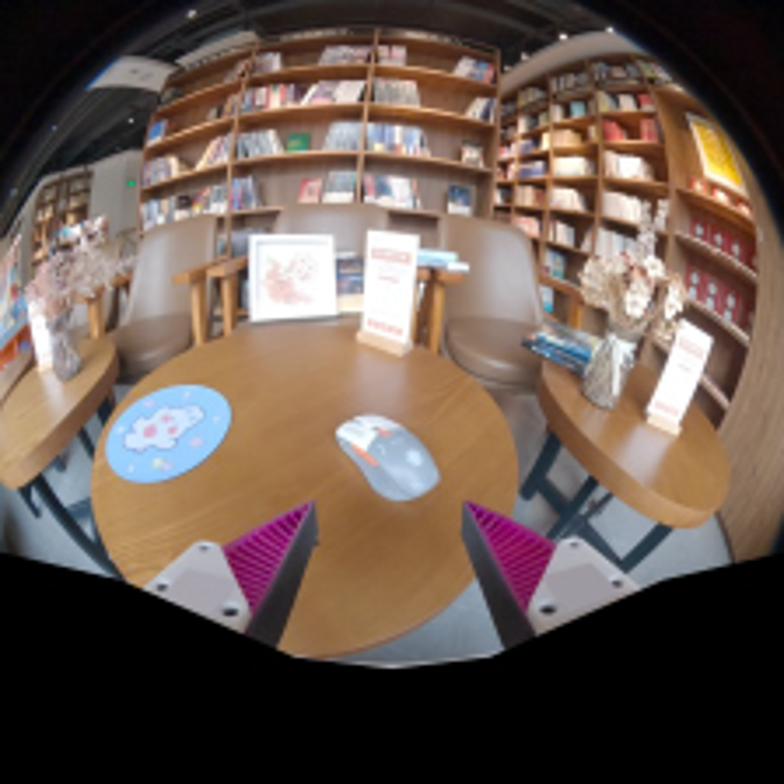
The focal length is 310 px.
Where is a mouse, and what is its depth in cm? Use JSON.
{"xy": [393, 460], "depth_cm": 29.4}
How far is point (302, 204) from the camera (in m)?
0.998
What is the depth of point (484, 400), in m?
0.461
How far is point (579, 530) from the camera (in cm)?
72.4
